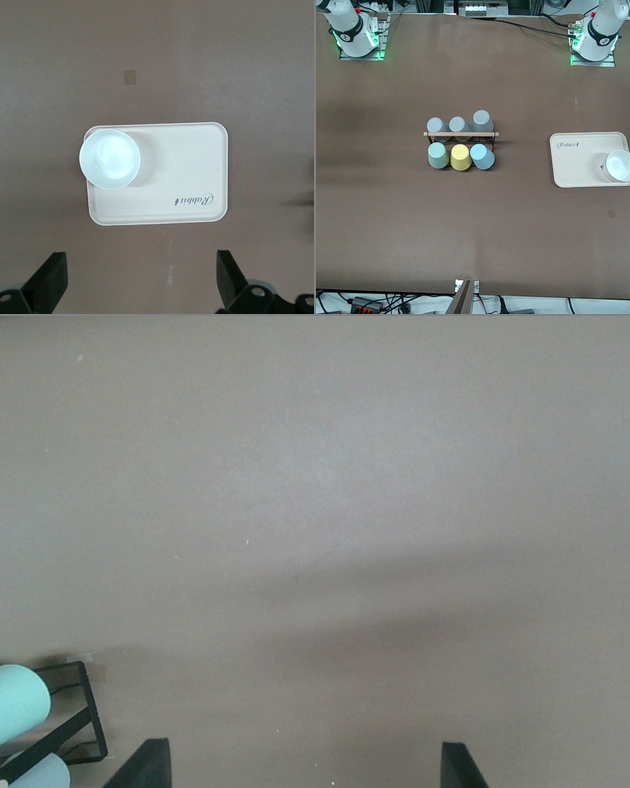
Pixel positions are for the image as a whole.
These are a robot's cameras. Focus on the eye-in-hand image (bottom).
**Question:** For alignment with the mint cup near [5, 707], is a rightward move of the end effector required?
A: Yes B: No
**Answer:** B: No

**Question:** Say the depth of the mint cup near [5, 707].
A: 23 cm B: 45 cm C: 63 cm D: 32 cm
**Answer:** B: 45 cm

